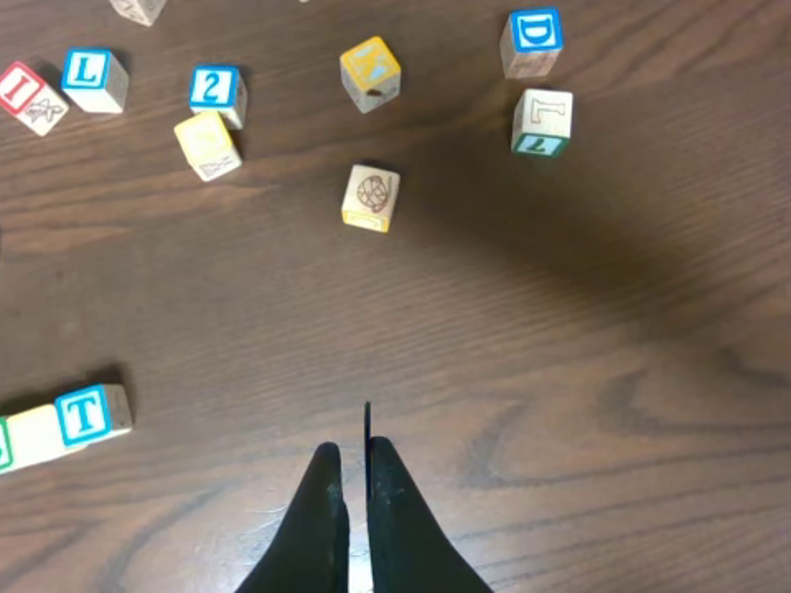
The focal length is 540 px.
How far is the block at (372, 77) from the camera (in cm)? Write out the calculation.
True size: about 3.9 cm
Opposite edges: (356, 48), (386, 101)
Apparent size = sqrt((386 - 356)^2 + (101 - 48)^2) = 61 px
Depth = focal length * true size / apparent size = 540 * 3.9 / 61 = 34.5 cm
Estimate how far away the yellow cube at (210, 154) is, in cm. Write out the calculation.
True size: about 4.0 cm
Opposite edges: (194, 117), (221, 176)
Apparent size = sqrt((221 - 194)^2 + (176 - 117)^2) = 65 px
Depth = focal length * true size / apparent size = 540 * 4.0 / 65 = 33.2 cm
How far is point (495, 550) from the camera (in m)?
0.318
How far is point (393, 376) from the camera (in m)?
0.339
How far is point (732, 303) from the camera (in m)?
0.338
